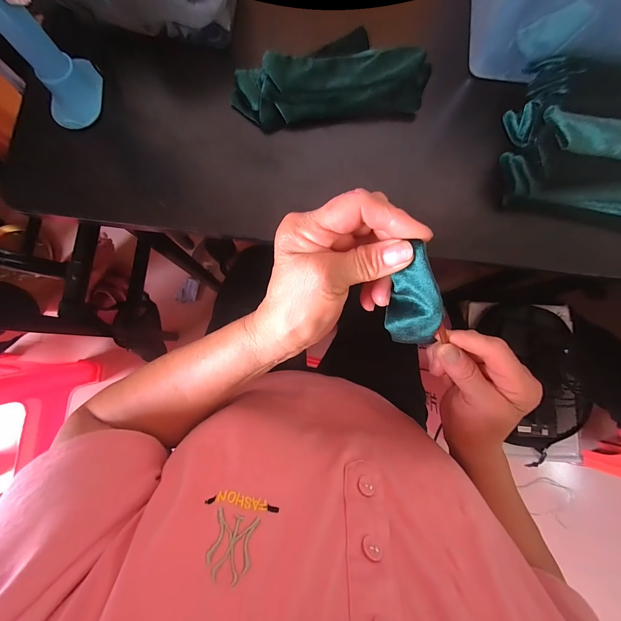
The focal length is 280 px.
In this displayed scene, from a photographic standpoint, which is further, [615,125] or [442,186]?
[442,186]

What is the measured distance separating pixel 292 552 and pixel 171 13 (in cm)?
49.4

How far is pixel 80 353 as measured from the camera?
3.412ft

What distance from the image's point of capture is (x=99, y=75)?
0.309m

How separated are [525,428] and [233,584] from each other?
0.601m

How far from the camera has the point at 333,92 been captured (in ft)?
1.003

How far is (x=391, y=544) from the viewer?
0.178m

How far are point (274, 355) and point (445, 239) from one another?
33.9 centimetres

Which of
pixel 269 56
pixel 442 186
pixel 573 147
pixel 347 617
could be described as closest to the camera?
pixel 347 617

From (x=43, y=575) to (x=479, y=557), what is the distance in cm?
24.8

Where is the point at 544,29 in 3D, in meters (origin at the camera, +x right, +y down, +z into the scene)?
(0.233, -0.280, 0.276)

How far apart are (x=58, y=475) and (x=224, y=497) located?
12.1cm

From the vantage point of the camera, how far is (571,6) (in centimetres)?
25.6

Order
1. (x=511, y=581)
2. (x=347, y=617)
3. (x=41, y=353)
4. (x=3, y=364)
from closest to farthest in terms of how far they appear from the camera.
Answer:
1. (x=347, y=617)
2. (x=511, y=581)
3. (x=3, y=364)
4. (x=41, y=353)

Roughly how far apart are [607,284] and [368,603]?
1.412 metres

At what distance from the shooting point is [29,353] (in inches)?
40.03

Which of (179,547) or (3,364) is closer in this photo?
(179,547)

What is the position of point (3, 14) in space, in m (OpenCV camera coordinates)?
(-0.259, -0.250, 0.234)

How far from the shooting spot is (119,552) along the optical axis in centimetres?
14.0

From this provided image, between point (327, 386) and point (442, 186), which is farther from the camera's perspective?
point (442, 186)

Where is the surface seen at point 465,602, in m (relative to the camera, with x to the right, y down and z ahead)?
(0.090, 0.170, 0.161)

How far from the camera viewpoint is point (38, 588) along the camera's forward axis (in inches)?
4.88

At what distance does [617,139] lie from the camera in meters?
0.273
